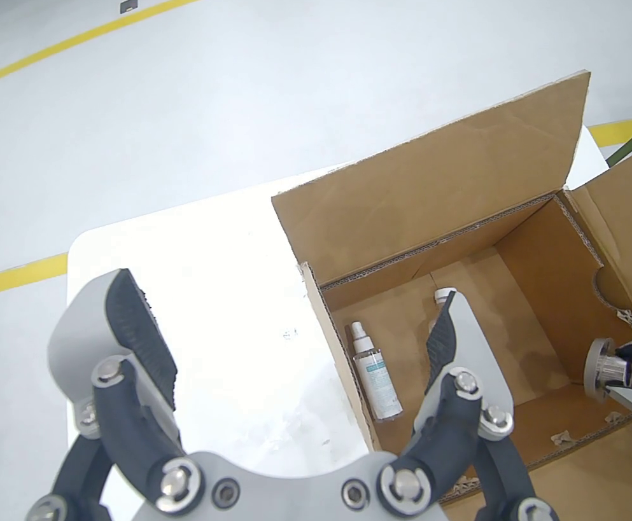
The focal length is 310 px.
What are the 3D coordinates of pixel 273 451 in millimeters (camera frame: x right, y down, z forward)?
(-62, 285, 427)

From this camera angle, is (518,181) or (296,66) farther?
(296,66)

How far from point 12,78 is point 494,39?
2620 mm

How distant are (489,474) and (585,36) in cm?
211.6

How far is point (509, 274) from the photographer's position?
1.559 feet

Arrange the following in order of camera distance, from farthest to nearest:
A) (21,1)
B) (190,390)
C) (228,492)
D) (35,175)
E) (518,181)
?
(21,1) > (35,175) > (190,390) > (518,181) > (228,492)

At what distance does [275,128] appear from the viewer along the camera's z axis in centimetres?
134.7

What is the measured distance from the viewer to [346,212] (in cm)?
28.5

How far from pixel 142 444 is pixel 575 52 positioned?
2045 millimetres

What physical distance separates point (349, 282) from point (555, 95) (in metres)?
0.252

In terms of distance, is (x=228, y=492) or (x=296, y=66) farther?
(x=296, y=66)

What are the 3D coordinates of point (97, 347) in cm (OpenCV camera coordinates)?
(-6.1, 2.4, 7.8)

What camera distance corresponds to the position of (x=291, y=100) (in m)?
1.387

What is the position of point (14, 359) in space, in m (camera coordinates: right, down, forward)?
(-1.275, 0.415, 1.106)

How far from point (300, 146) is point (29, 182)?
4.421ft

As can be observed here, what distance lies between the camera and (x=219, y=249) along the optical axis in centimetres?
52.9

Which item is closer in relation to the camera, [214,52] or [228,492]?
[228,492]

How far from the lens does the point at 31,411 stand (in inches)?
40.93

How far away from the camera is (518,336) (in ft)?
1.466

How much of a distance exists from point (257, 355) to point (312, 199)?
11.94 inches

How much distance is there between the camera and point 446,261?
1.499 ft

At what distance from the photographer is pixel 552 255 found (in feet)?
1.257

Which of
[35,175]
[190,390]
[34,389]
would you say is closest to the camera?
[190,390]
